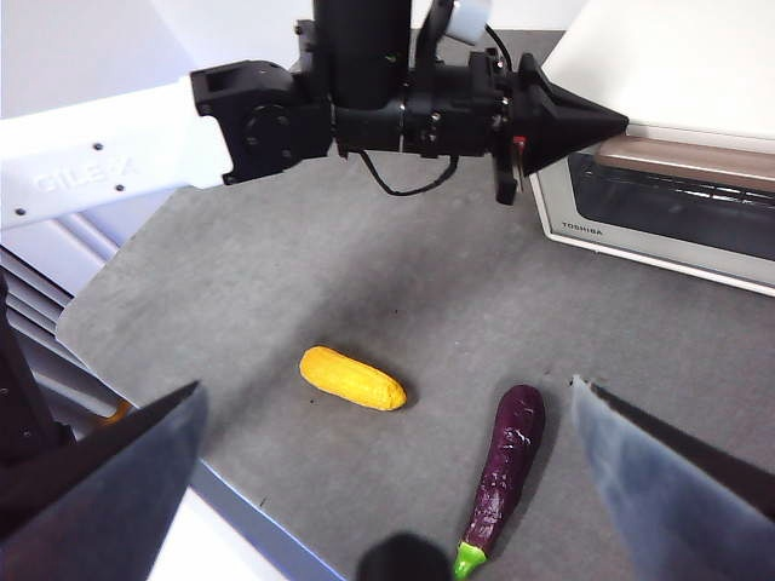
1. How broad is the corn cob seen at (351, 379) in m? Number only.
0.042
